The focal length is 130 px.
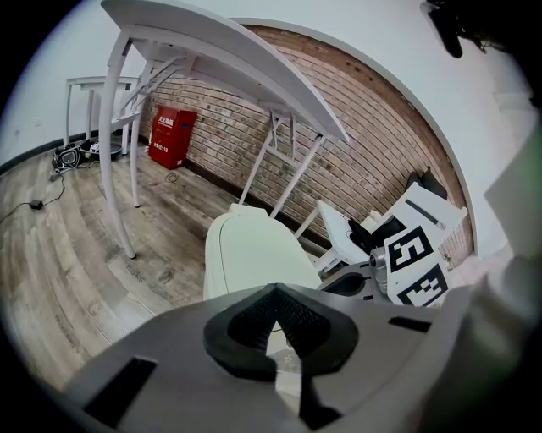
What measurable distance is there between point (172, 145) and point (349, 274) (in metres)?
1.358

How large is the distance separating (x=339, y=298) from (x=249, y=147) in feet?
3.468

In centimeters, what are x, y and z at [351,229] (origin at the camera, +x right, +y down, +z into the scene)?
(37.5, 5.6, 54.4)

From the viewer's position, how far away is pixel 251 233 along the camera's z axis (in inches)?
10.80

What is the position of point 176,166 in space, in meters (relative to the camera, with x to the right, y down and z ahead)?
(-0.901, -0.492, 0.997)

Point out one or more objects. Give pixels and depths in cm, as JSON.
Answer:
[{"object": "red box", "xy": [171, 136], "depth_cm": 78.7}]

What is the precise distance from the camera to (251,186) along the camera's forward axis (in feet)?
3.477

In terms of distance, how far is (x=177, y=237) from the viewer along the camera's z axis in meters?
0.566

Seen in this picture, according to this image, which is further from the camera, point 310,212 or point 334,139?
point 310,212

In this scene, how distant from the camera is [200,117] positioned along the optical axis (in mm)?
851

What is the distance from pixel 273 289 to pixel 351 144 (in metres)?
1.029

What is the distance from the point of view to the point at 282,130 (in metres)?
0.806

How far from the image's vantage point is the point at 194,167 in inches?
42.60

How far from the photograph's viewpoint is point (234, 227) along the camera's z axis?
0.863 feet

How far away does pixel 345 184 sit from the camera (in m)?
0.874

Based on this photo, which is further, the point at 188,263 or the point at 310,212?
the point at 310,212

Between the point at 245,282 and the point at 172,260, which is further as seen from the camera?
the point at 172,260

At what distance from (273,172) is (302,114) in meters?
0.601
